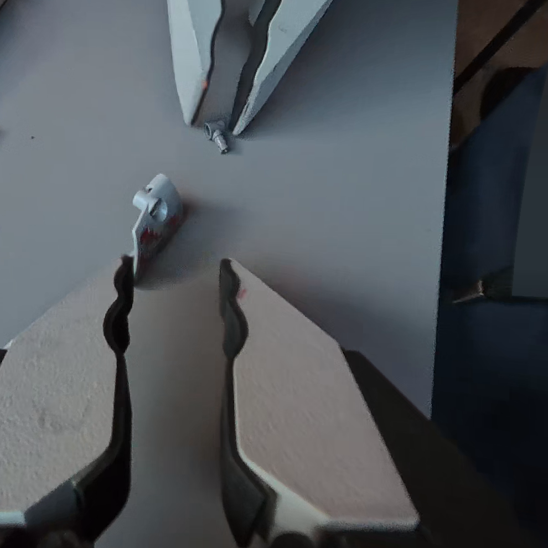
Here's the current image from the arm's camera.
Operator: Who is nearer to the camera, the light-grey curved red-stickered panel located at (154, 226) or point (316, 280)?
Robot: That would be the light-grey curved red-stickered panel located at (154, 226).
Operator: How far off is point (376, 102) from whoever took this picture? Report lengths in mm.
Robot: 255 mm, roughly.
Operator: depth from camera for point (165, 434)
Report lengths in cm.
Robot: About 15.2 cm from the camera.
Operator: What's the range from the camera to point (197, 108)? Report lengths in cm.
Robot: Roughly 20.0 cm from the viewpoint.
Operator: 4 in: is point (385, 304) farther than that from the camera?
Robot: Yes
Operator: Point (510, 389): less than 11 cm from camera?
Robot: No
